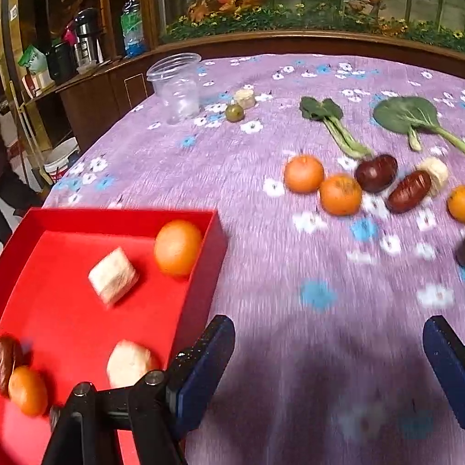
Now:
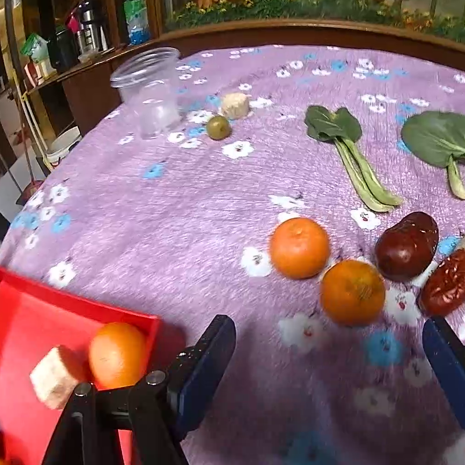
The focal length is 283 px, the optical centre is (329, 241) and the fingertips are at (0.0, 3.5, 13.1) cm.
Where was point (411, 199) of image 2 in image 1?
[379, 151]
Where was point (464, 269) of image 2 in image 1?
[415, 178]
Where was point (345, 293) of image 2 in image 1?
[335, 189]
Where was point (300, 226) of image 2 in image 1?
[305, 158]
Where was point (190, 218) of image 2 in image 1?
[224, 165]
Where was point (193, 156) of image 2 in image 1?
[217, 132]
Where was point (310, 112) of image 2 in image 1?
[304, 101]
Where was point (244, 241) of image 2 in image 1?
[265, 175]
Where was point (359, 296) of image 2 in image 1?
[344, 190]
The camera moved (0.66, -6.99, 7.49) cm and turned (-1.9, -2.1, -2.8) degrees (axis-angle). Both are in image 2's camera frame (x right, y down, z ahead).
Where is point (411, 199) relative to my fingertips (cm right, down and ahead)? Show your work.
In image 1: (379, 151)
Lens distortion: too large to triangulate
Depth by eye ≈ 20.6 cm
Right of the camera ≈ 6.1 cm
Down from the camera ≈ -3.2 cm
From the fingertips = (right, down, depth) − fingertips = (6.1, -3.2, 20.6) − (0.0, 3.5, 13.1) = (6.1, -6.7, 7.5) cm
Between the fingers? no
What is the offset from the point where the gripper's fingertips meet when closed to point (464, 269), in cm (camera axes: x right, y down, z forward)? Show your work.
In image 1: (415, 178)
Lens distortion: too large to triangulate
Depth by eye ≈ 13.9 cm
Right of the camera ≈ 7.2 cm
Down from the camera ≈ 1.5 cm
From the fingertips = (right, down, depth) − fingertips = (7.2, 1.5, 13.9) − (0.0, 3.5, 13.1) = (7.2, -2.0, 0.8) cm
Between the fingers? no
